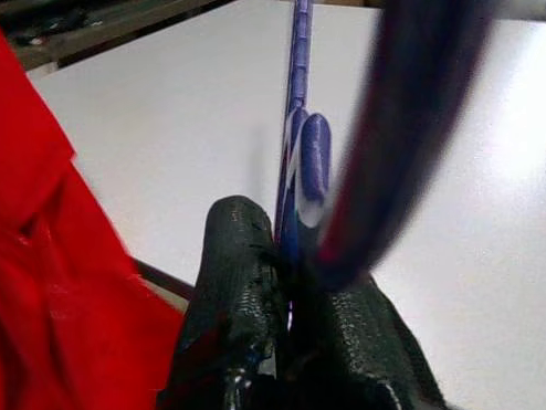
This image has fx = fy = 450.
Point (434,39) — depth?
approx. 65 millimetres

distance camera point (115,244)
approx. 253 millimetres

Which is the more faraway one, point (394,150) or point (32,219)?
point (32,219)

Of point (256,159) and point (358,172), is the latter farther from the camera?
no

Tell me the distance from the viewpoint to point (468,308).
approx. 235 millimetres

